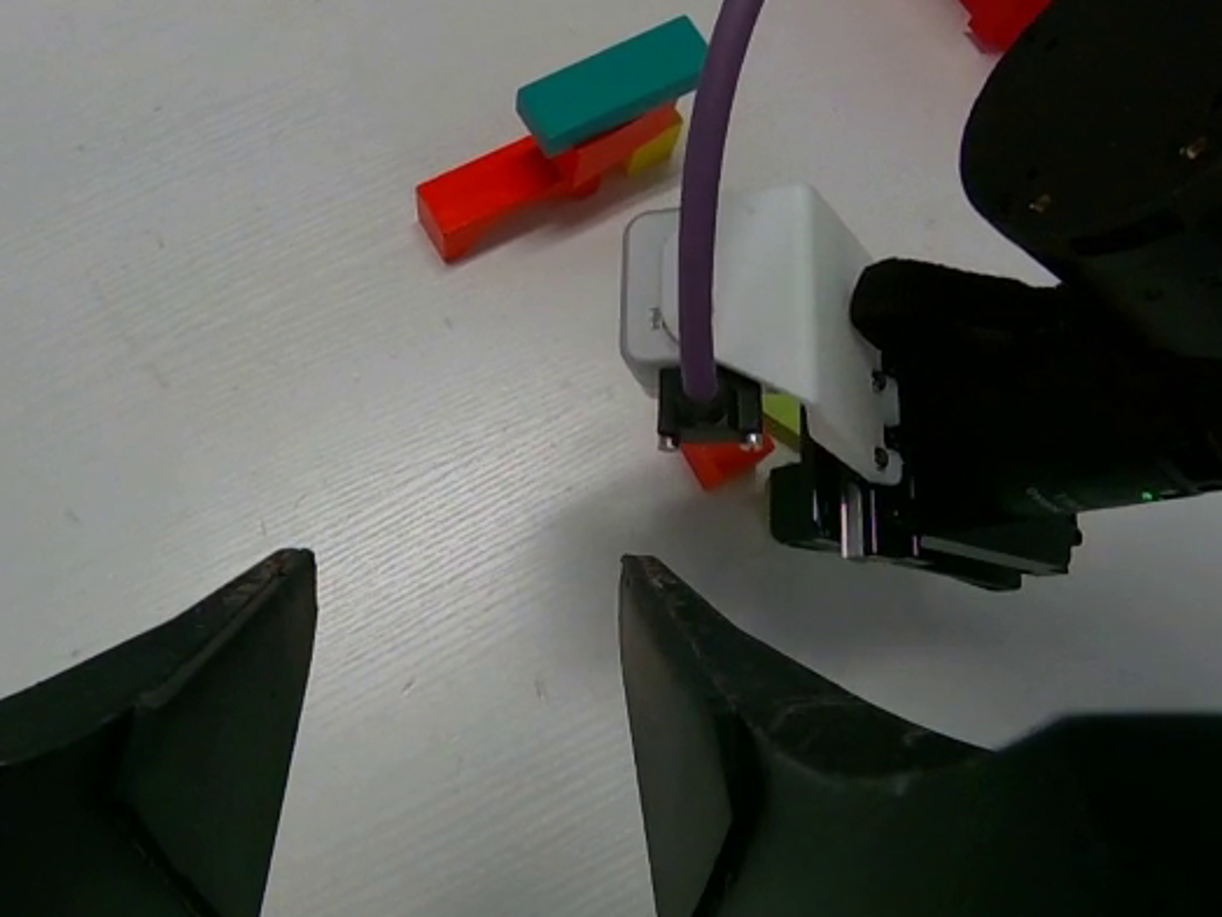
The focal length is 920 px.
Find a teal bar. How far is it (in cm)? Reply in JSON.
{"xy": [644, 71], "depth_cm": 34.5}
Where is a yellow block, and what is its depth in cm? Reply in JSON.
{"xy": [656, 152], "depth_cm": 39.4}
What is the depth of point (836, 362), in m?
0.209
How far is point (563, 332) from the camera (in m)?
0.381
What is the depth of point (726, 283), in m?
0.204
